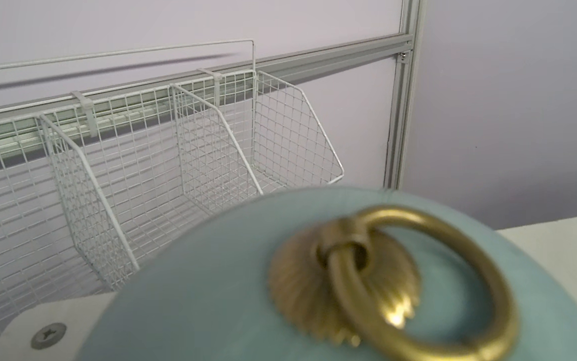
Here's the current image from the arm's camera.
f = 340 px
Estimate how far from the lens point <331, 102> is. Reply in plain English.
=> Close to 0.605 metres.
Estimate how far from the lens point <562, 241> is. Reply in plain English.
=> Close to 0.189 metres.
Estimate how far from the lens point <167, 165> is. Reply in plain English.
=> Close to 0.432 metres.
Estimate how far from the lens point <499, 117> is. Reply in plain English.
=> Close to 0.621 metres.
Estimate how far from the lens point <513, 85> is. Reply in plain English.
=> Close to 0.581 metres.
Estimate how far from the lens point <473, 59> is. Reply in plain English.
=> Close to 0.612 metres.
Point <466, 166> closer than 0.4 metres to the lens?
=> no
